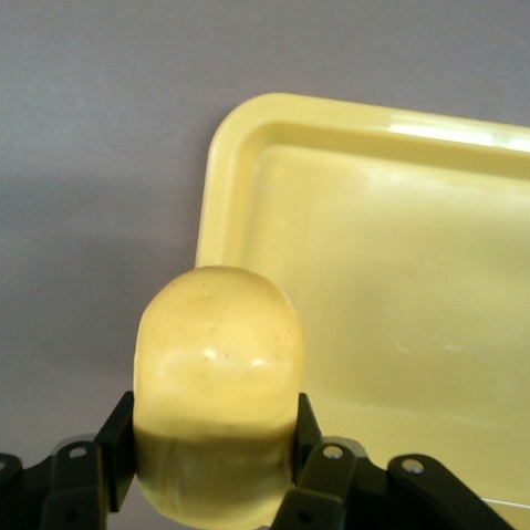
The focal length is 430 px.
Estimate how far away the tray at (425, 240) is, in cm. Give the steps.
Real size ≈ 22.5 cm
Opposite edges: (386, 461), (429, 115)
Size in the image = √((429 - 386)² + (461 - 115)²) = 349 px
Depth = focal length · real size / size in the image = 430 · 22.5 / 349 = 27.7 cm
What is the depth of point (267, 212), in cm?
26.9
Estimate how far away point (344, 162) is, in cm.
25.9
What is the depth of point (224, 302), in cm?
12.4
